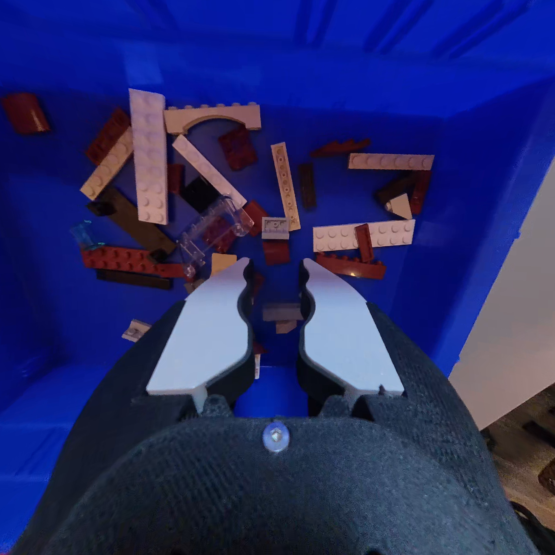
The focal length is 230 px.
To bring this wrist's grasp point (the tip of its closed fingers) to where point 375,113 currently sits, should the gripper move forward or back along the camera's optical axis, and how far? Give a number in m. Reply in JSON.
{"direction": "back", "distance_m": 0.021}

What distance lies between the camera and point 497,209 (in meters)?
0.102

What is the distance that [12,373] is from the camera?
0.156 metres

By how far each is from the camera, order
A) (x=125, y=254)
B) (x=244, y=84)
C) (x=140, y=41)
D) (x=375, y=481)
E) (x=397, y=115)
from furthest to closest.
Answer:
(x=125, y=254)
(x=397, y=115)
(x=244, y=84)
(x=140, y=41)
(x=375, y=481)

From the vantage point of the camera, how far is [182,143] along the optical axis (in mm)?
125

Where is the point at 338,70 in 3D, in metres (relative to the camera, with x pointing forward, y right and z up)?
(0.089, 0.023, 0.079)

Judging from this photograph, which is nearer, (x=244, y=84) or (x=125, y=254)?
(x=244, y=84)

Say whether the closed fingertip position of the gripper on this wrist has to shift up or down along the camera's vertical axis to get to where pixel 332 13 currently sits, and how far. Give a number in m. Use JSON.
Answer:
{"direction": "up", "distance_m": 0.063}

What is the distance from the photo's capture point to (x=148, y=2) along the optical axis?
0.063m

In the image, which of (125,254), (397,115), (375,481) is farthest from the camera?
(125,254)

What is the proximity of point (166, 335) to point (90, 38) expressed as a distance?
0.339 ft

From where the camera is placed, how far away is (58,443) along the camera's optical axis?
0.140 metres

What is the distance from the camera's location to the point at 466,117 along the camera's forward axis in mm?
115

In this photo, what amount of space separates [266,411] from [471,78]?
0.203 meters

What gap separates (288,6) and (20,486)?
236 mm

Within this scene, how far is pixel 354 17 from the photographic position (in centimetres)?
6.4

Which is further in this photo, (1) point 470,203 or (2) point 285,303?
(2) point 285,303

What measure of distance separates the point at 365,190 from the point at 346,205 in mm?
14

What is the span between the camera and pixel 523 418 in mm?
1408

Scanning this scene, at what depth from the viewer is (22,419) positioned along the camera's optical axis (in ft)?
0.490

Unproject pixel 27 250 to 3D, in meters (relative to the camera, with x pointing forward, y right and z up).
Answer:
(0.150, -0.161, 0.017)

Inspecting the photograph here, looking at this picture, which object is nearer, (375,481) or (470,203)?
(375,481)

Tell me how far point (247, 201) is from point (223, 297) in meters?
0.072

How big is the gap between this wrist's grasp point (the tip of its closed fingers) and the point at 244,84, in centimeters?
8.8

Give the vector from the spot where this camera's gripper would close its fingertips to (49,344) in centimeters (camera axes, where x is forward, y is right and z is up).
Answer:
(3.4, -17.4, -6.0)

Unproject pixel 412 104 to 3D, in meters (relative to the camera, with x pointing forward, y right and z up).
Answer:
(0.113, 0.065, 0.084)

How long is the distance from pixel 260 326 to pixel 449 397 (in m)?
0.132
